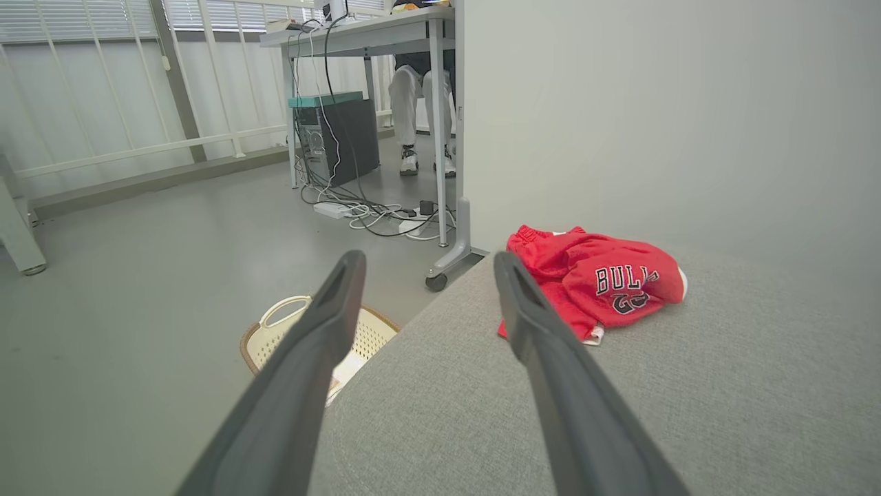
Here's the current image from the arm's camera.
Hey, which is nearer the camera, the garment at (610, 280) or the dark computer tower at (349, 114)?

Pretty sure it's the garment.

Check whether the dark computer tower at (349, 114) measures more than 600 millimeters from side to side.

No.

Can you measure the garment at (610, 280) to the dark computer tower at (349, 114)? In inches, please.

Approximately 76.3 inches.

